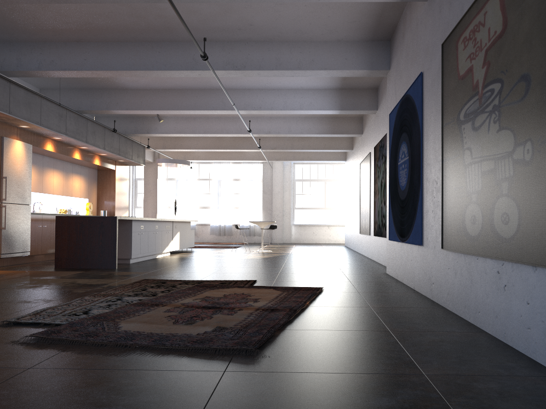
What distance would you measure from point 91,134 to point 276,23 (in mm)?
6294

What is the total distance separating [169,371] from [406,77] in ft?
18.1

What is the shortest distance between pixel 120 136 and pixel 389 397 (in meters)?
12.8

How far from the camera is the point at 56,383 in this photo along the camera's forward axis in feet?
8.19

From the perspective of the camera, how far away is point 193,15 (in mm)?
7406

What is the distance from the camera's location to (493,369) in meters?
2.71

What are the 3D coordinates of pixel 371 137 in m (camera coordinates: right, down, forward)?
(2.47, -1.69, 12.18)

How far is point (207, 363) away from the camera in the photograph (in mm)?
2849

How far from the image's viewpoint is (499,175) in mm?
3449

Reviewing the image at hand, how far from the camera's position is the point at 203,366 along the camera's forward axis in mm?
2795

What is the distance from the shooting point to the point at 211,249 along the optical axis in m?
16.5

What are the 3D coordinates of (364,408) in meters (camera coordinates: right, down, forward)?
(0.41, 0.91, 2.13)

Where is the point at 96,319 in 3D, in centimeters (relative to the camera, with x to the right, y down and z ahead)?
(-144, 94, 401)

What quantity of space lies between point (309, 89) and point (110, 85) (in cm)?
451

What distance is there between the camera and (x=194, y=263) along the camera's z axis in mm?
10186

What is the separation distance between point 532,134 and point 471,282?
154cm

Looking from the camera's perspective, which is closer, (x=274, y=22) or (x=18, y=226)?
(x=274, y=22)

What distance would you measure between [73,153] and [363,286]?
8630 millimetres

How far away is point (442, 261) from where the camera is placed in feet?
16.1

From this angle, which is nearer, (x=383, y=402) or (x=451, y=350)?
(x=383, y=402)

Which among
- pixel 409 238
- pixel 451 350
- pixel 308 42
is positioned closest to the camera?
pixel 451 350

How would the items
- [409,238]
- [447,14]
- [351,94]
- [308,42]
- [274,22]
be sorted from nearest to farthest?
[447,14] → [409,238] → [274,22] → [308,42] → [351,94]

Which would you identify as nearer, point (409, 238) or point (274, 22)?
point (409, 238)
